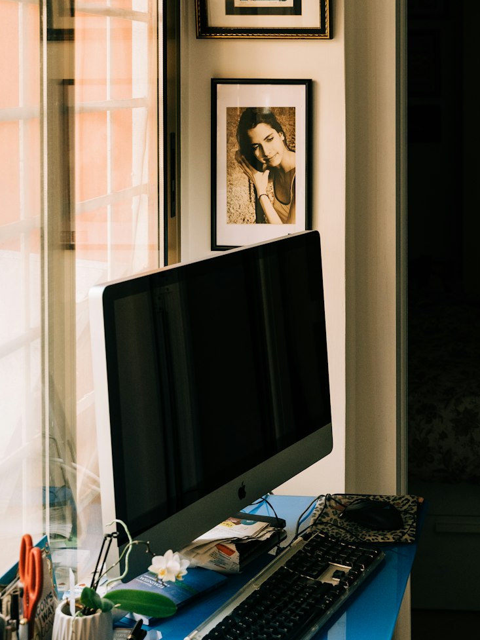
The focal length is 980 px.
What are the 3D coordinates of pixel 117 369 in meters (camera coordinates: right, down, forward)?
(-0.16, 0.07, 1.31)

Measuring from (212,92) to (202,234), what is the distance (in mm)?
327

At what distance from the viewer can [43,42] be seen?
1523 millimetres

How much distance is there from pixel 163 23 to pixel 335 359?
849 mm

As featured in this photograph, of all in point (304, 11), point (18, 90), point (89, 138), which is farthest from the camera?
point (304, 11)

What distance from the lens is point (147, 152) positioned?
210cm

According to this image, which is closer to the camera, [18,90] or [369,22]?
[18,90]

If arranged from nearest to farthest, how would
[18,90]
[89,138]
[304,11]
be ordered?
[18,90], [89,138], [304,11]

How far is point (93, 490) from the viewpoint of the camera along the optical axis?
1.76 metres

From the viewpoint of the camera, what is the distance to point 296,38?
220 centimetres

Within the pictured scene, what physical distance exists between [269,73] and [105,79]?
20.8 inches

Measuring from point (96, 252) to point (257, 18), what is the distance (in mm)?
755

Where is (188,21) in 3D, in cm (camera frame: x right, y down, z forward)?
(-12, -68, 224)

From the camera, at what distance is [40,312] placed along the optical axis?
60.6 inches

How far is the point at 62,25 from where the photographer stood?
62.3 inches

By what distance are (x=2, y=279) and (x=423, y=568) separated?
79.4 inches

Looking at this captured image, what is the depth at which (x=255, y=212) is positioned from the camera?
7.42ft

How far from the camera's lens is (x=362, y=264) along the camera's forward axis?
7.58 ft

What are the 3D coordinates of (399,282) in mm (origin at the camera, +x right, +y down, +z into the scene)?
(377, -88, 2327)

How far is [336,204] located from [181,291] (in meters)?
0.87

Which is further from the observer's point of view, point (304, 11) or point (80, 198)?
point (304, 11)

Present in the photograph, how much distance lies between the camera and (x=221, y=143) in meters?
2.26

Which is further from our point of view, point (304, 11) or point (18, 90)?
point (304, 11)
